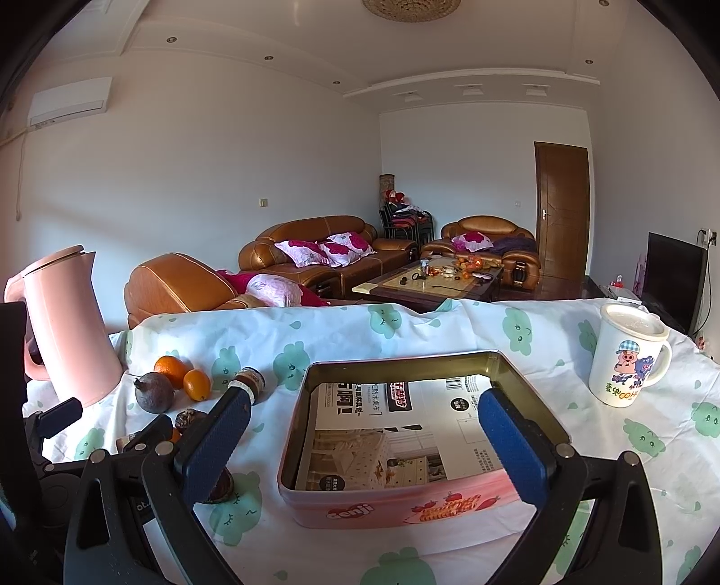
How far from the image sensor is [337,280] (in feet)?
7.759

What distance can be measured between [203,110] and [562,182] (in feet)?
15.451

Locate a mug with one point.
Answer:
[627, 356]

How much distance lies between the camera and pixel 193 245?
211.3 centimetres

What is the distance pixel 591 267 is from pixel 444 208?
2603 mm

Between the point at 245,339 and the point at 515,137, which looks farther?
the point at 515,137

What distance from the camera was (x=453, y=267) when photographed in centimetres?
213.9

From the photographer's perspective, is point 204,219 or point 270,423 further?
point 204,219

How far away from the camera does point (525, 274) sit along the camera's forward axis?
288.1 centimetres

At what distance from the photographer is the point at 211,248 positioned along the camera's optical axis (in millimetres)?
2270

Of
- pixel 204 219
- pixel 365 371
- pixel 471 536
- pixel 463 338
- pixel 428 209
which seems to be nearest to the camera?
pixel 471 536

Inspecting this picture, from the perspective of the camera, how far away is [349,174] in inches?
148.75

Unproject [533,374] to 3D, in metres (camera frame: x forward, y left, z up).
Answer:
(0.291, -0.211, -0.080)

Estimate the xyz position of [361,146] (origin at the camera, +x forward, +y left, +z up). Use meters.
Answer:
(3.895, 0.024, 2.629)

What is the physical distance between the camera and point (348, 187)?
3.818 meters

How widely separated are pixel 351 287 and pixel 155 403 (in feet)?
7.513

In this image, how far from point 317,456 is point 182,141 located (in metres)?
2.731

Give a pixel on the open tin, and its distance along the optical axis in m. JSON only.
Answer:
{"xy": [386, 504], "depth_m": 0.133}

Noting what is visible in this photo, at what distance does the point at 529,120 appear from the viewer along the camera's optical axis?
2932 mm
